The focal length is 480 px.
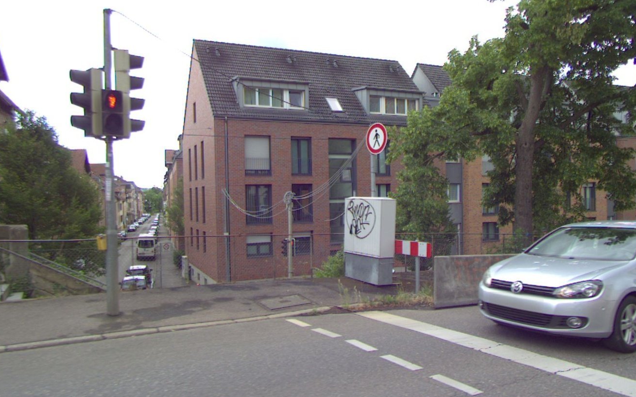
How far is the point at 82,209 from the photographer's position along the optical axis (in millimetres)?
12407

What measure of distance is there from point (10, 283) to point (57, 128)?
7899 millimetres

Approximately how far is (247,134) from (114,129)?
71.2 ft

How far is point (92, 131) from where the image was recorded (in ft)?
20.9

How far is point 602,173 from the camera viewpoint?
16495mm

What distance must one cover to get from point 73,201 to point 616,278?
39.7 feet

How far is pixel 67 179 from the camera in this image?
13.3 metres

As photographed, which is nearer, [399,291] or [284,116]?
[399,291]

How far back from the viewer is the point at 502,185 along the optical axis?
60.4 ft

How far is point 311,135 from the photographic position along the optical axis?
29.4 metres

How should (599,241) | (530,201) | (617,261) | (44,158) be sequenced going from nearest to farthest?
(617,261) → (599,241) → (44,158) → (530,201)

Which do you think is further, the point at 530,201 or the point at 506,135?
the point at 530,201

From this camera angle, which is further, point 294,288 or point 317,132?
point 317,132

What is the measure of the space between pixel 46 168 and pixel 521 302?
38.2 ft

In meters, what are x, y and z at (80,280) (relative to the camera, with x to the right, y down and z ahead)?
(-4.58, 1.51, 9.03)

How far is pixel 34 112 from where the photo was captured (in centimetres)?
1309

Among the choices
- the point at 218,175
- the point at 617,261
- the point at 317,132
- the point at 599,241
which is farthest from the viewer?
the point at 317,132

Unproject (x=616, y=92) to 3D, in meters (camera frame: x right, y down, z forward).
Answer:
(9.06, -3.08, 14.95)

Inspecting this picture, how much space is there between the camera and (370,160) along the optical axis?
31.5m

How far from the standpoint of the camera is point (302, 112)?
2942 centimetres

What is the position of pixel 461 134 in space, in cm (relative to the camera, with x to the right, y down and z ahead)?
(428, -184, 1454)

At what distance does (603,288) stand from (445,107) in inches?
392

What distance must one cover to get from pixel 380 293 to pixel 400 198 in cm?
741
